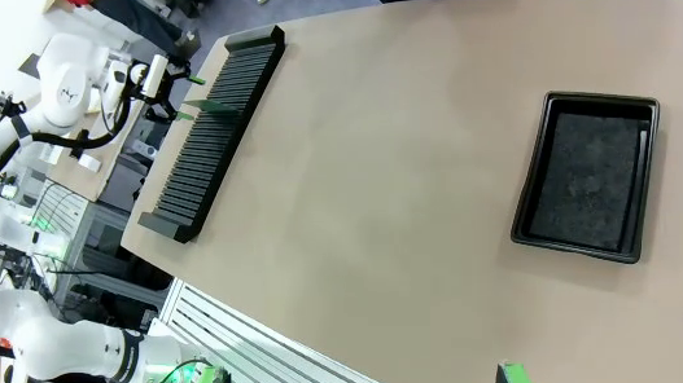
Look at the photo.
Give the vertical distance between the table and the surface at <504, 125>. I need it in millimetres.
0 millimeters
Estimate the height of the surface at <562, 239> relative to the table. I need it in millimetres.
16 millimeters
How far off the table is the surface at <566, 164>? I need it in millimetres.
16 millimeters
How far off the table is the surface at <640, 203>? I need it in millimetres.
28 millimeters
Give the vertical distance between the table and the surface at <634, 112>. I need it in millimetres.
21 millimeters
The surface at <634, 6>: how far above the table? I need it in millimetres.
0 millimeters
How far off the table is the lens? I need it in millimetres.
489 millimeters
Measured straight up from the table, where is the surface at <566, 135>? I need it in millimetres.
16 millimeters
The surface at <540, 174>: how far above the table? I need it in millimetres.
25 millimeters
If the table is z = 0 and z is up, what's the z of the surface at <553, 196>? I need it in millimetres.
17 millimeters
